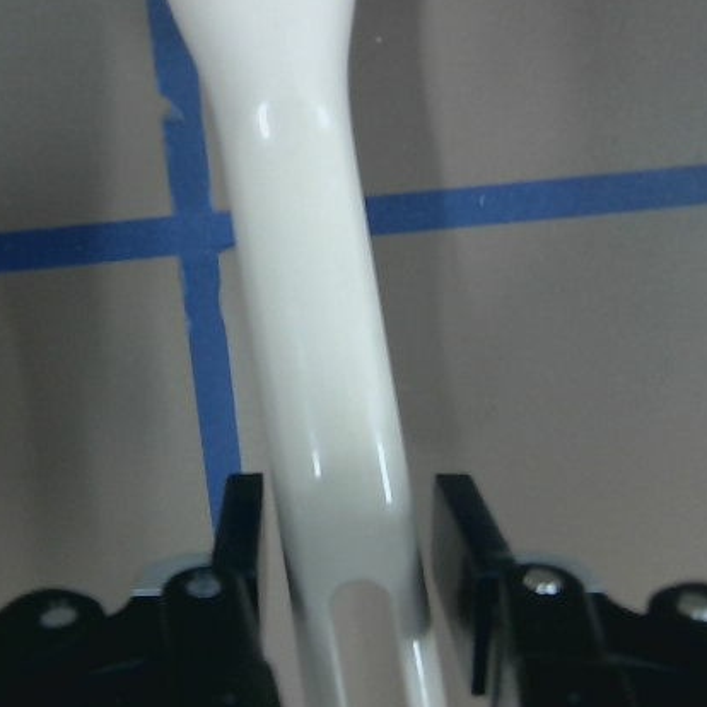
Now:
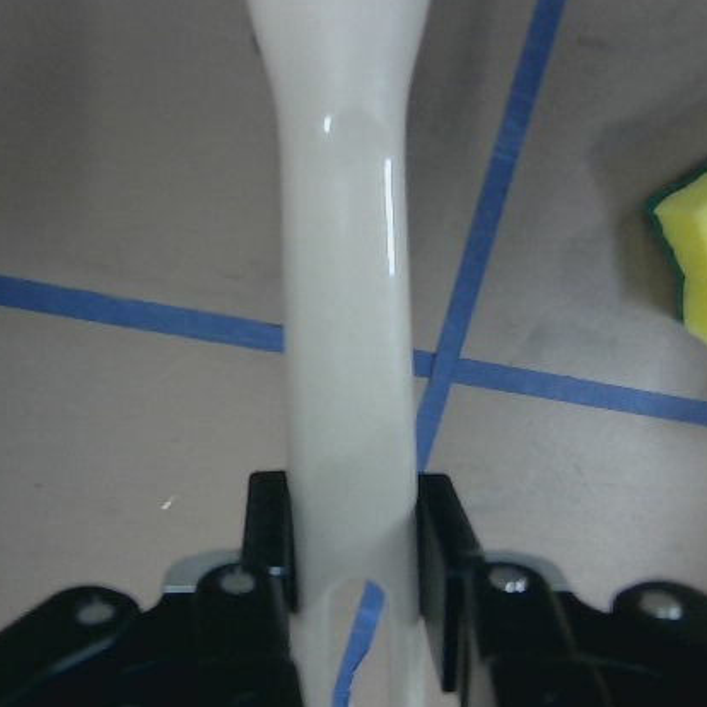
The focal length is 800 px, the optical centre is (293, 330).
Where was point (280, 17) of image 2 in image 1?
moved
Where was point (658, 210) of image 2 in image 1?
out of view
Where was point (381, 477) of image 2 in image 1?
moved
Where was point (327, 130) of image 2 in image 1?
moved
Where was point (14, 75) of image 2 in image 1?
out of view
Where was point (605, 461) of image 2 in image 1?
out of view
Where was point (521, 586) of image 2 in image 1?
on the gripper
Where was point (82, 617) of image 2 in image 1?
on the gripper
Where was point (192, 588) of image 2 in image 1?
on the gripper
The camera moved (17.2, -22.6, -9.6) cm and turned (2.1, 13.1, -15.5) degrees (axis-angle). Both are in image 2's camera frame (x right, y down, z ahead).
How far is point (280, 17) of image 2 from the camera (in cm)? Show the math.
Match in image 1: it moved, so can't triangulate
Estimated depth ≈ 12.5 cm
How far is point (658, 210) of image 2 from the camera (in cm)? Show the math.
Match in image 1: out of view, so can't triangulate
Estimated depth ≈ 27.8 cm
